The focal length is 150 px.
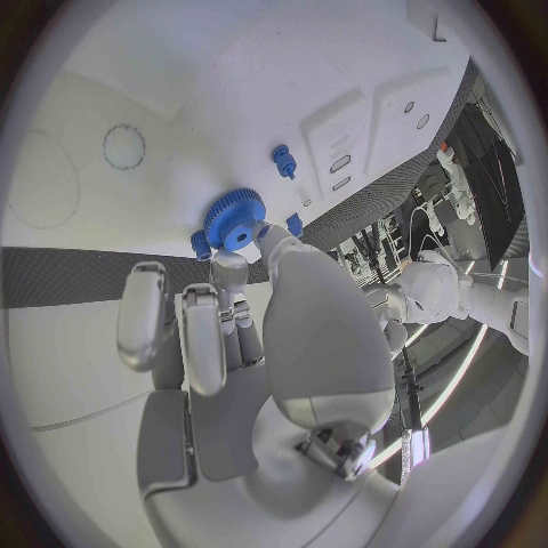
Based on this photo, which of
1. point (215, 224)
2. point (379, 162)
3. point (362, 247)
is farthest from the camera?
point (362, 247)

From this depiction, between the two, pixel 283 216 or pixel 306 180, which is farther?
pixel 283 216

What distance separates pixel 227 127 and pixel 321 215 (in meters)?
0.215

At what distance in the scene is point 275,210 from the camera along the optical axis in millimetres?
183

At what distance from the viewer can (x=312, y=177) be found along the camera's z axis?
0.487 feet

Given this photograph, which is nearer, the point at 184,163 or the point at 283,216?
the point at 184,163

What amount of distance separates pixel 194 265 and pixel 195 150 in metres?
0.179

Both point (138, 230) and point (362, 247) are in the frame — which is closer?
point (138, 230)

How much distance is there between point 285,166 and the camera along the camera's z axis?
0.102 m

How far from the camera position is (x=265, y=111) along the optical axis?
0.239ft

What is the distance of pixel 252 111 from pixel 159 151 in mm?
57

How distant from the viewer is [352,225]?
0.412 meters

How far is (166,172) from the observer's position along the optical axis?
0.255ft

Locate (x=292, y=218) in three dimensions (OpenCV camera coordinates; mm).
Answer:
(34, -62, 209)

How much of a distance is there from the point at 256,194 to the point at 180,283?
0.221m

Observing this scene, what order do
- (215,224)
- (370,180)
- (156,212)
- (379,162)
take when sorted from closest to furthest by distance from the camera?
(156,212), (215,224), (379,162), (370,180)

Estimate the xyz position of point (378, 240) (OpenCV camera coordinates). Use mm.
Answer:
(520, -128, 618)

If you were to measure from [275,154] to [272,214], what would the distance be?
0.270 feet

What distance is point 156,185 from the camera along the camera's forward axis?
81 millimetres

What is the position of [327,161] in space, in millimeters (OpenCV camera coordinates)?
(55, -85, 125)

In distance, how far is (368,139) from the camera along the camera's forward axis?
114 mm

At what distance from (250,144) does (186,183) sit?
0.050 meters

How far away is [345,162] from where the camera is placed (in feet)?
0.439
